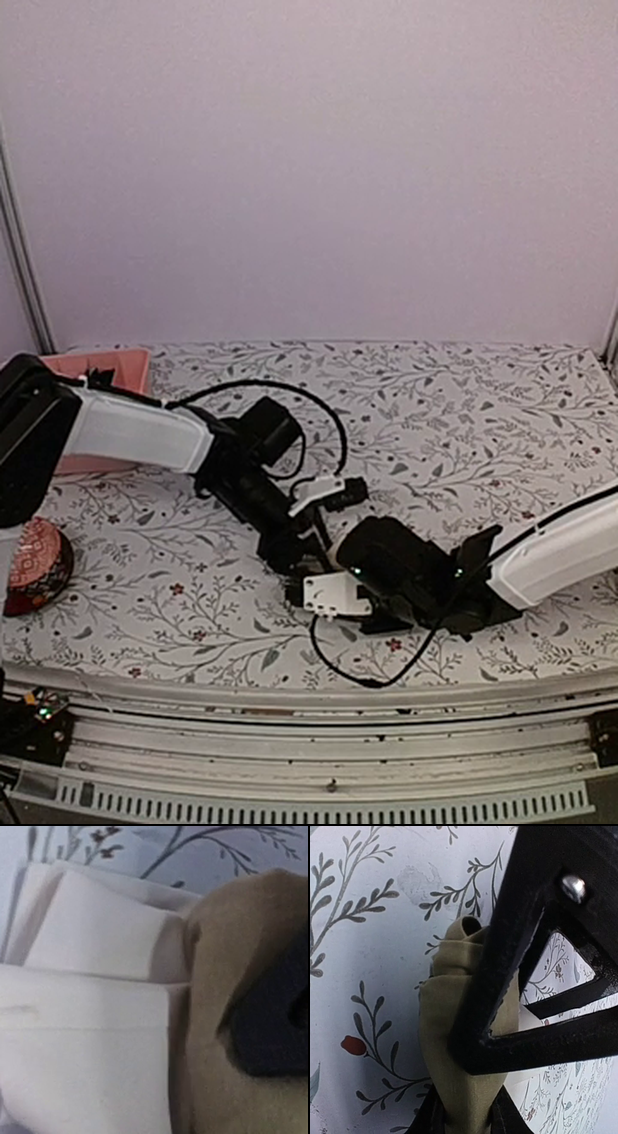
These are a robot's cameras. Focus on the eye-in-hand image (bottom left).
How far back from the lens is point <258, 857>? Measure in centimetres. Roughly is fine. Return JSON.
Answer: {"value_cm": 13}
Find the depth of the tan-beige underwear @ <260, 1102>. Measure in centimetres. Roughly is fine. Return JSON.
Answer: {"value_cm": 8}
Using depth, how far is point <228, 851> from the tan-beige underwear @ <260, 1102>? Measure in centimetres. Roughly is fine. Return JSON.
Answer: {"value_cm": 8}
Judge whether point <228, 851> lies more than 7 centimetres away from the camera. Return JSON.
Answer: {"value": true}
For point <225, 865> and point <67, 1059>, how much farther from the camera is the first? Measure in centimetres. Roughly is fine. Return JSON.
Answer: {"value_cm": 4}
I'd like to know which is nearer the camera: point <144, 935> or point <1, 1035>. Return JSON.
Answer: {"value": "point <1, 1035>"}
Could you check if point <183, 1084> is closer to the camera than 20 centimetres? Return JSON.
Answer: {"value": true}
